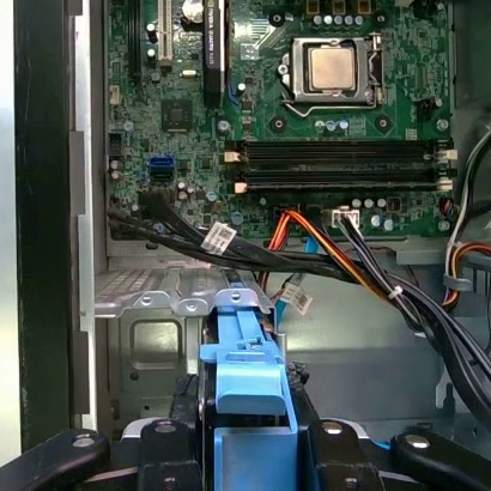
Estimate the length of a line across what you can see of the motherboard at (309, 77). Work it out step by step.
True span ≈ 24.5 cm
Opposite edges: (108, 77), (450, 77)
Apparent span = 450 - 108 = 342 px
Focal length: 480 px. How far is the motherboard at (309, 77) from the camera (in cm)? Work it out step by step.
Depth = focal length * true span / apparent span = 480 * 24.5 / 342 = 34.4 cm
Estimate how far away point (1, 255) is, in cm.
34.6
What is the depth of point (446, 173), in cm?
32.4
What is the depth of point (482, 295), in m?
0.308
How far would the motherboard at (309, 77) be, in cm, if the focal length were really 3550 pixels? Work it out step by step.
Depth = focal length * true span / apparent span = 3550 * 24.5 / 342 = 254.3 cm
